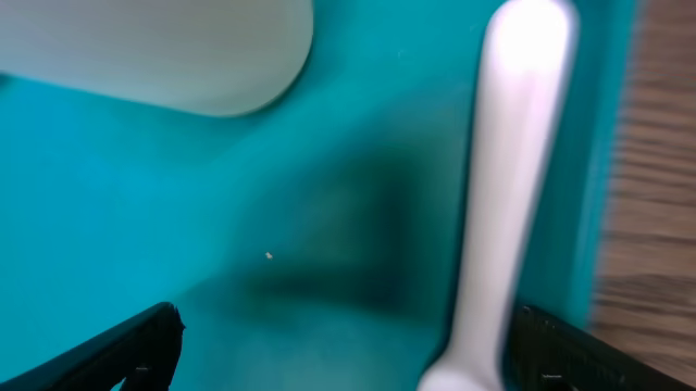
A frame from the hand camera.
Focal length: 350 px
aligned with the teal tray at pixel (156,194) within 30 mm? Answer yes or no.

no

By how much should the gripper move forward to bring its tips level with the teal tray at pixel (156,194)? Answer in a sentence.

It's 39 mm.

